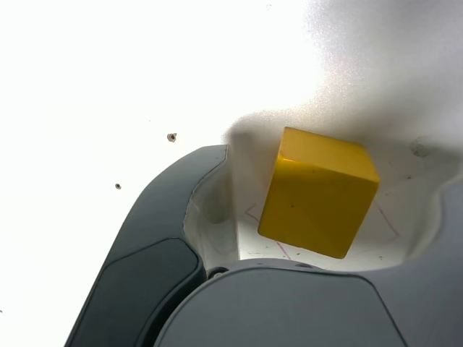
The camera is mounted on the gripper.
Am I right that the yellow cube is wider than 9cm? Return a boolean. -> false
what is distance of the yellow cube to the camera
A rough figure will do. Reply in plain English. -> I'd estimate 11cm.
